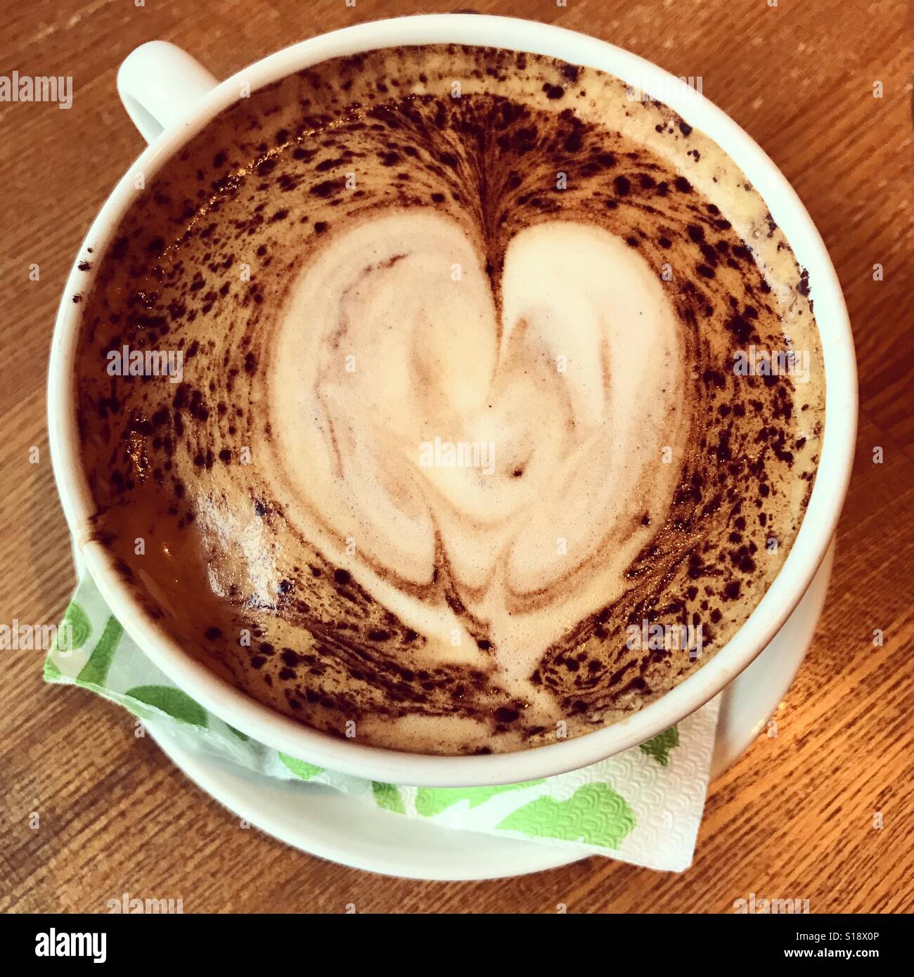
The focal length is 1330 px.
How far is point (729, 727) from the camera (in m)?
0.234
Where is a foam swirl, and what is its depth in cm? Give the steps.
Pixel: (428, 357)
Opposite edges: (76, 392), (821, 410)
Apparent span = √((821 − 76)² + (410 − 392)²) = 745 px
Actual span ≈ 11.7 cm
Distance = focal length × actual span ÷ apparent span = 1330 × 11.7 ÷ 745 = 20.9 cm
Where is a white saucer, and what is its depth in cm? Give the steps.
Pixel: (472, 849)
Opposite edges: (262, 829), (790, 683)
Apparent span = √((790 − 262)² + (829 − 683)²) = 548 px
Actual span ≈ 9.6 cm
Distance = focal length × actual span ÷ apparent span = 1330 × 9.6 ÷ 548 = 23.3 cm
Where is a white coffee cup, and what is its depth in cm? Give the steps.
Pixel: (177, 119)
Opposite edges: (118, 90), (758, 653)
Apparent span = √((758 − 118)² + (653 − 90)²) = 852 px
Actual span ≈ 12.8 cm
Distance = focal length × actual span ÷ apparent span = 1330 × 12.8 ÷ 852 = 20.0 cm
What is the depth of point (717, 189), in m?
0.213
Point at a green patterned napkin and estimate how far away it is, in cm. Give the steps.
Pixel: (543, 813)
Opposite edges: (44, 666), (699, 823)
Apparent span = √((699 − 44)² + (823 − 666)²) = 674 px
Actual span ≈ 11.3 cm
Distance = focal length × actual span ÷ apparent span = 1330 × 11.3 ÷ 674 = 22.3 cm
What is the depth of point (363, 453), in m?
0.209
